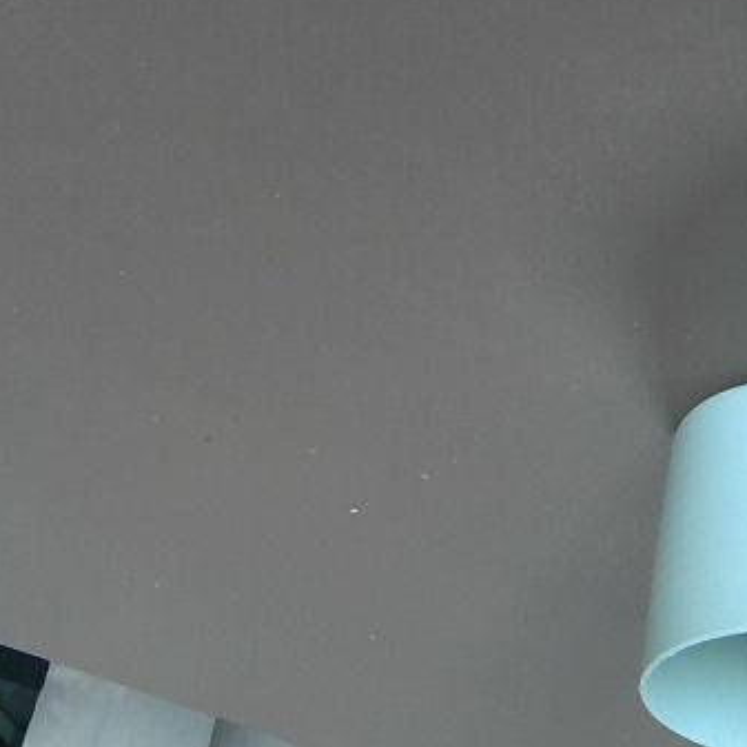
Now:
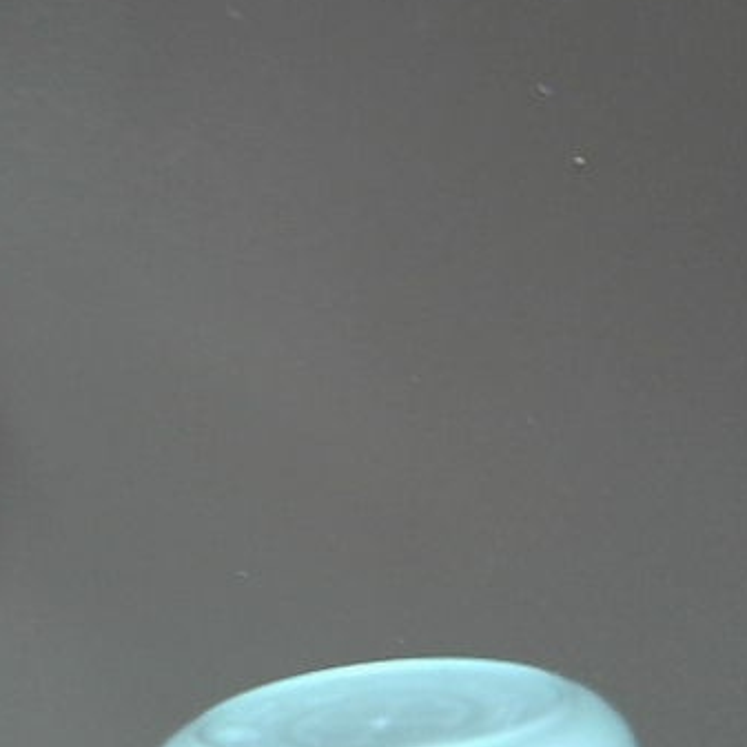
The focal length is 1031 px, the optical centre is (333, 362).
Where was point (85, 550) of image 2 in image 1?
out of view
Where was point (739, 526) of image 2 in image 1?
[501, 48]
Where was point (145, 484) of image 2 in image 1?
out of view
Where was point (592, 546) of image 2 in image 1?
[324, 108]
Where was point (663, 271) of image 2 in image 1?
out of view
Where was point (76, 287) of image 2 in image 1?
out of view
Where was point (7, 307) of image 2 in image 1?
out of view
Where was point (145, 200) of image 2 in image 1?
out of view
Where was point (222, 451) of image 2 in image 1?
out of view
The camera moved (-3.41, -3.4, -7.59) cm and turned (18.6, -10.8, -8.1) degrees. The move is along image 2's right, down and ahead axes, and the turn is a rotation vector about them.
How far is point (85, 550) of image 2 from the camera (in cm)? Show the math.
Match in image 1: out of view, so can't triangulate
Depth by eye: about 44.1 cm
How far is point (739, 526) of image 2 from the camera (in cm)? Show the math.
Match in image 1: (501, 48)
Lens distortion: small
Corrected for the turn = (501, 48) rotated by (-18.6, 10.8, 8.1) degrees = (719, 426)
Shift in y = 426 - 526 = -100 px
Pixels from centre = 426 - 362 = 64 px
Depth = (focal length * move down - pixels from centre * move ahead) / shift = (1031 * (-3.4) - 64 * (-7.59)) / (-100) = (-3505.4 - (-485.76)) / (-100) = -3019.64 / (-100) = 30.2 cm
